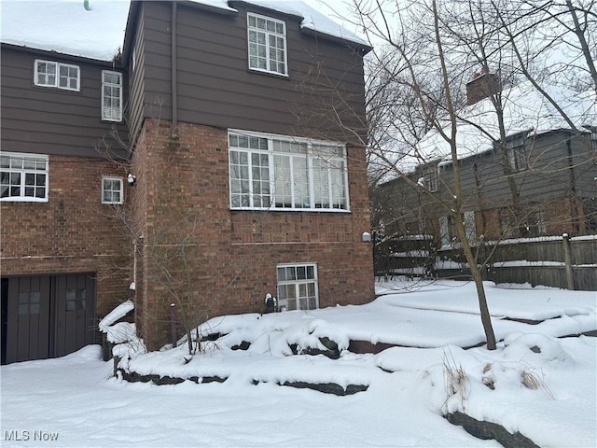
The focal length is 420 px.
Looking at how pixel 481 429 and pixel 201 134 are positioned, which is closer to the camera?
pixel 481 429

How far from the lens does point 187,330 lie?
6812 millimetres

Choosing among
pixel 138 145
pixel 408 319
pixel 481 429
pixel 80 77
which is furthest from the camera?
pixel 80 77

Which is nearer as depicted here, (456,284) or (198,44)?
(198,44)

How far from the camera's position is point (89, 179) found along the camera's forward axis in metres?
10.5

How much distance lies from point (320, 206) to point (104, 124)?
239 inches

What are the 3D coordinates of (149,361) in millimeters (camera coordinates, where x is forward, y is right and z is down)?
(6707, -2391, 2211)

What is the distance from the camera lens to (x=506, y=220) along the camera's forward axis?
10367mm

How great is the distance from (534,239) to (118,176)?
38.1ft

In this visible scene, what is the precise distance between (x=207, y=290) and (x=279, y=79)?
485 centimetres

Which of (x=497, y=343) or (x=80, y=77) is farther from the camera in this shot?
(x=80, y=77)

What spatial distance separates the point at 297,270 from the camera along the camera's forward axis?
9.17 meters

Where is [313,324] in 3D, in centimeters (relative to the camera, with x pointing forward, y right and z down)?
(669, 25, 161)

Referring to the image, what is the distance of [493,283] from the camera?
12727mm

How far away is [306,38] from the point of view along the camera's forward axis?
980 cm

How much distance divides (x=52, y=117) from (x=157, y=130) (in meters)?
4.20

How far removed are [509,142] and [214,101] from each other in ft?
42.1

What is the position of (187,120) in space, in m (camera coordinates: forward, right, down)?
(8.16, -2.16, -2.02)

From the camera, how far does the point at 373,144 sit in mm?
6551

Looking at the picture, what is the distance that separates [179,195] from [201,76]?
247cm

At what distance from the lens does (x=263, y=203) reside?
8906 mm

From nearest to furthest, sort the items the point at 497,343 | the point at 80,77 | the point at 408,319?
the point at 497,343 < the point at 408,319 < the point at 80,77

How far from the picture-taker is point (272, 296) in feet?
28.5
